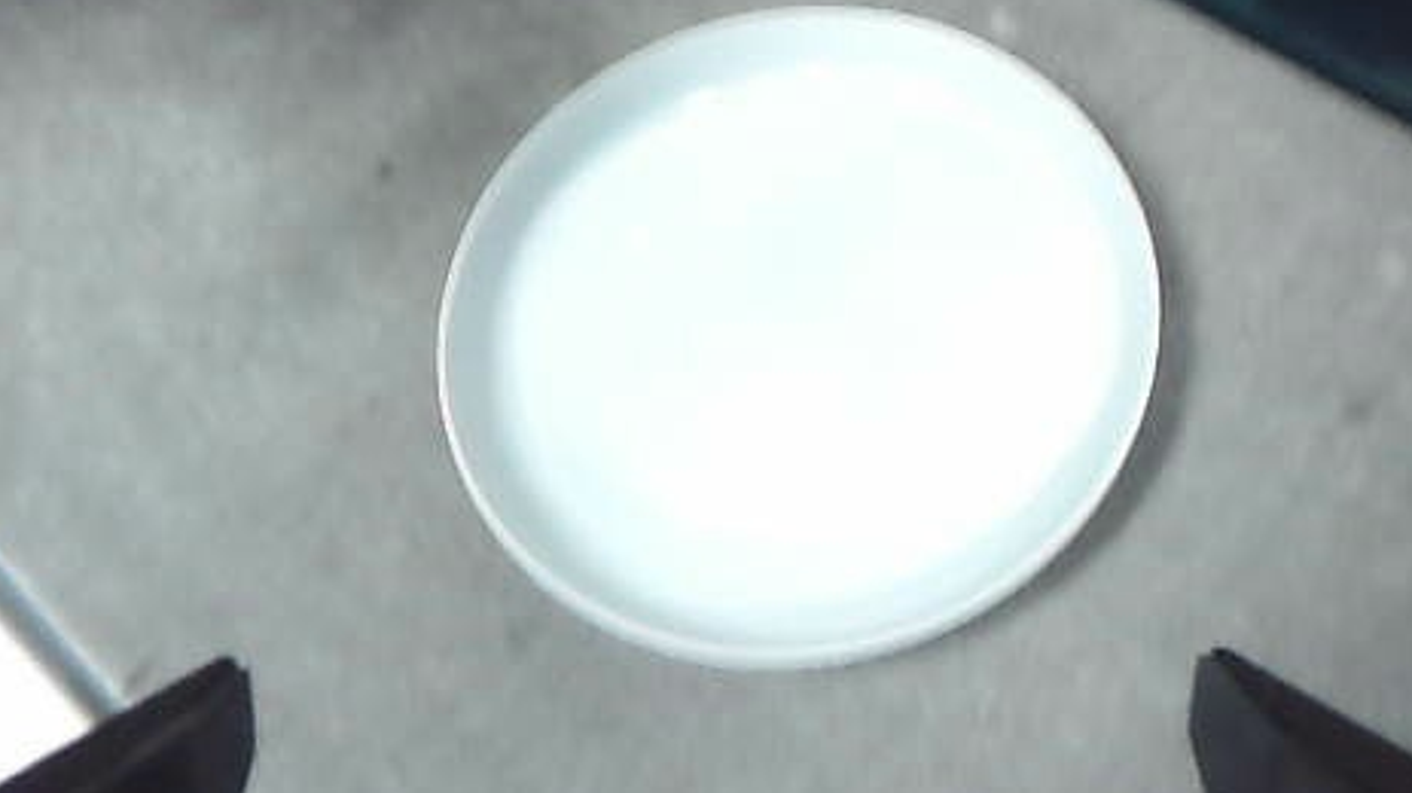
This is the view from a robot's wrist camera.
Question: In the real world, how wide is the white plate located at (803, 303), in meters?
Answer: About 0.185 m.

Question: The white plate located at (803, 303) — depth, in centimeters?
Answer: 37.0 cm from the camera.

